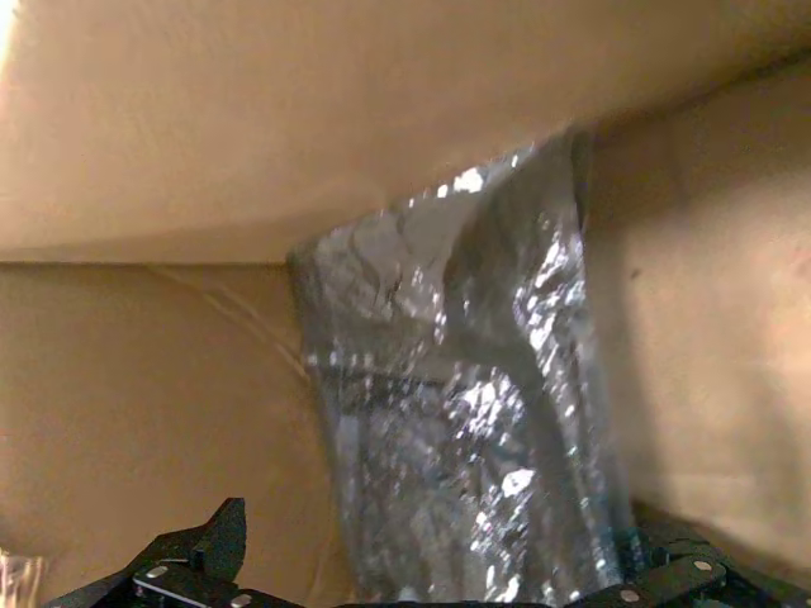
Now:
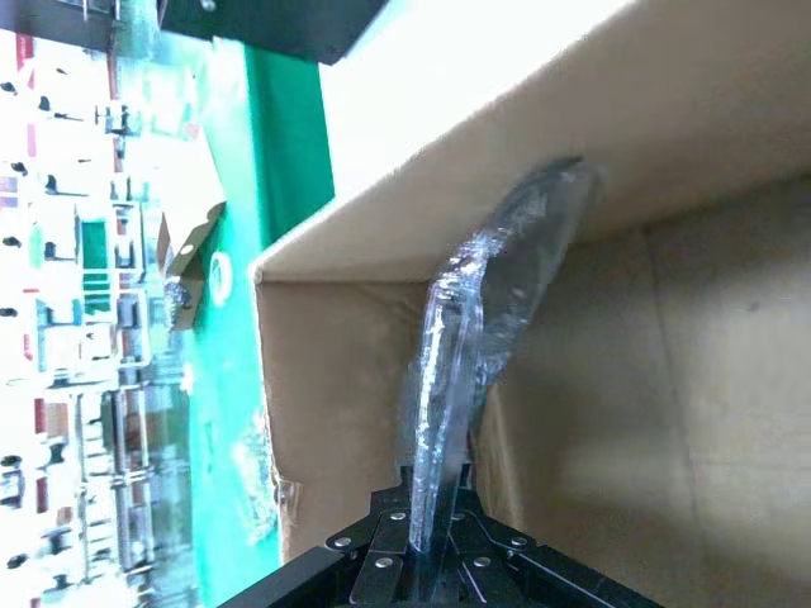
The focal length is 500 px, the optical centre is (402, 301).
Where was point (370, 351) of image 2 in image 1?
[168, 357]
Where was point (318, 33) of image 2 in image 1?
out of view
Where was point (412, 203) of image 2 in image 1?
[123, 109]
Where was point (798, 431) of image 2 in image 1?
[692, 426]
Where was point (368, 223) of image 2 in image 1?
[75, 153]
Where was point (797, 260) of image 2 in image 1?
[682, 211]
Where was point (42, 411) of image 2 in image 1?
out of view
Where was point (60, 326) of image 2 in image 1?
out of view
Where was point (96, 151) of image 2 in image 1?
out of view
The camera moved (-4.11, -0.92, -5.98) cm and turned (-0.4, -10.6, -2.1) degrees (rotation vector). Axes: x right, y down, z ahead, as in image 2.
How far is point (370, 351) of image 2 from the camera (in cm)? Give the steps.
Match in image 1: (168, 357)
Lens distortion: small
Without the rotation = (168, 357) rotated by (0.4, 10.6, 2.1) degrees = (271, 344)
Parallax in x = 271 − 370 = -99 px
Pixels from centre = 271 − 402 = -131 px
Depth = (focal length × move right − pixels from centre × move ahead) ÷ parallax = (500 × (-4.11) − (-131) × (-5.98)) ÷ (-99) = (-2055 − 783.38) ÷ (-99) = -2838.38 ÷ (-99) = 28.7 cm
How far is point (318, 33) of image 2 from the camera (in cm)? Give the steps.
Match in image 1: out of view, so can't triangulate
Depth by eye ≈ 44.8 cm
